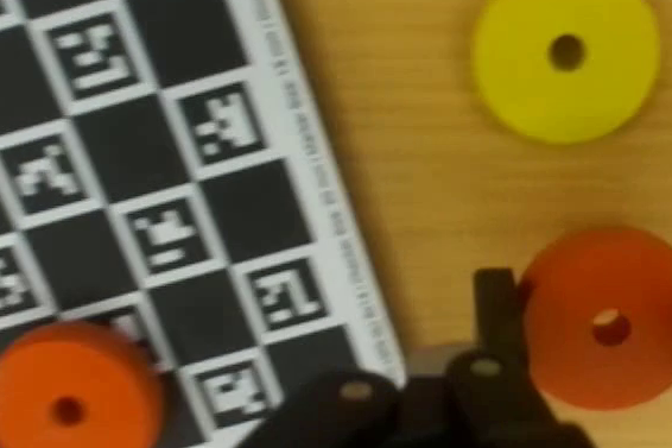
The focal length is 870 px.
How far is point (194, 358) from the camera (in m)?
0.197
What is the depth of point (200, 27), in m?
0.175
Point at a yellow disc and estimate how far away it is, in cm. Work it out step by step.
Location: (564, 39)
Endpoints: (473, 53), (659, 53)
Span in the image = 659 - 473 = 186 px
True span ≈ 3.7 cm
Depth = focal length * true span / span in the image = 870 * 3.7 / 186 = 17.3 cm
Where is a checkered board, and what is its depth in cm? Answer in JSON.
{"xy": [10, 150], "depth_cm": 18.1}
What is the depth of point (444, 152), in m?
0.191
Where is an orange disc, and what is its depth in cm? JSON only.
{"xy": [74, 390], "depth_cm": 18.8}
